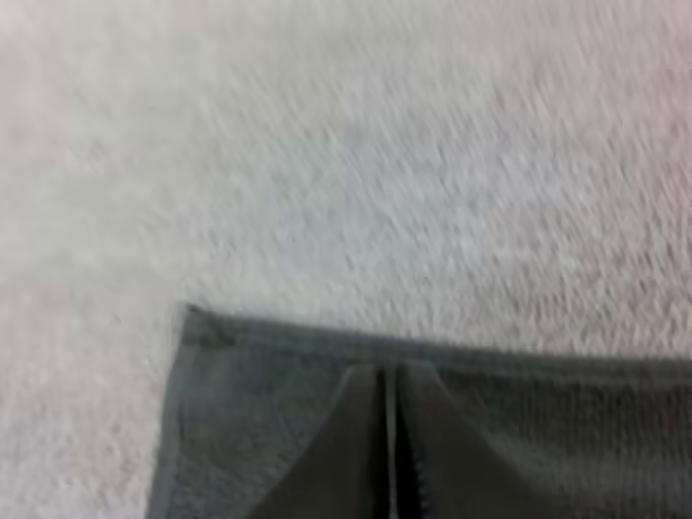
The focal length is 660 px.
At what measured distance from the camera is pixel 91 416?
0.732ft

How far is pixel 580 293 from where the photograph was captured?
16.4 cm

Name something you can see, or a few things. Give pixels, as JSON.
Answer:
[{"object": "towel", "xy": [271, 434]}]

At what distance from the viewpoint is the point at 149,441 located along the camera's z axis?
0.215m

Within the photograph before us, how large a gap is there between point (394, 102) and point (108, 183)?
11.2cm

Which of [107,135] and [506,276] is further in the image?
[107,135]

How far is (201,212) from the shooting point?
22.2 centimetres

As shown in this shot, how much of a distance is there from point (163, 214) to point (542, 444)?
14.4cm

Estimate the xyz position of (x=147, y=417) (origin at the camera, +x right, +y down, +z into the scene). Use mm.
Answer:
(-67, 48, 214)

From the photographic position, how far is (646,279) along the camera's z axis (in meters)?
0.158

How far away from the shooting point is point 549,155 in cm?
17.4

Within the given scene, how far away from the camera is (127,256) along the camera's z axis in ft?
0.762

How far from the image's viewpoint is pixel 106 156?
0.247 meters

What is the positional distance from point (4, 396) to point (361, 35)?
0.179m

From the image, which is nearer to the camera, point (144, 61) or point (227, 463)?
point (227, 463)

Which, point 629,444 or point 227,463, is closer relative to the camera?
point 629,444

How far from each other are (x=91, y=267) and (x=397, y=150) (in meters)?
0.120

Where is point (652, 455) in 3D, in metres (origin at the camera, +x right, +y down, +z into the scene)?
(0.073, 0.046, 0.162)
